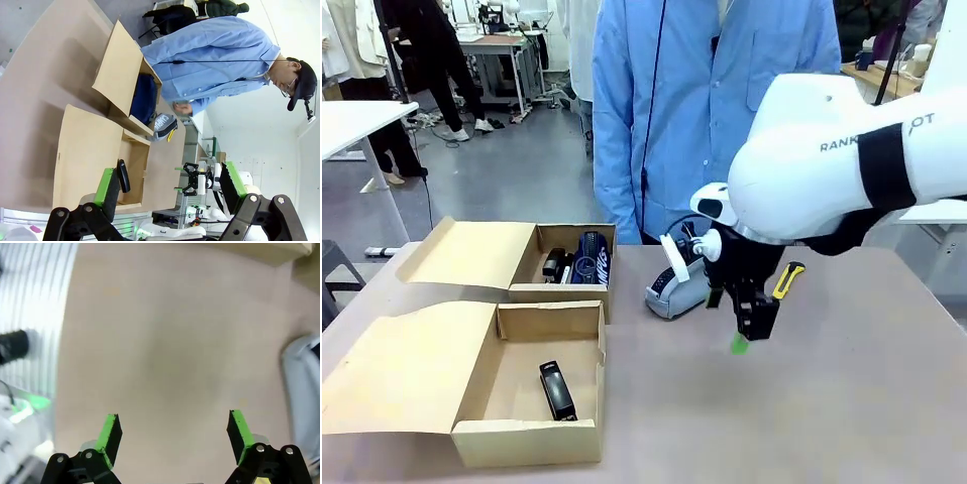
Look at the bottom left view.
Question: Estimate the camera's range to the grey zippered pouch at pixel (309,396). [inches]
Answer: 8.5

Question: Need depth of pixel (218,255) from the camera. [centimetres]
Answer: 22.6

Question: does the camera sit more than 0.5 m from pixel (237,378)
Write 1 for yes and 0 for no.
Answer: 0

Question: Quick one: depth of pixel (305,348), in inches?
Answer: 7.8

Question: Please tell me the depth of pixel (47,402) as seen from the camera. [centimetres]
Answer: 45.3

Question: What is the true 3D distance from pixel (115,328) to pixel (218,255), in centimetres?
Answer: 17.2

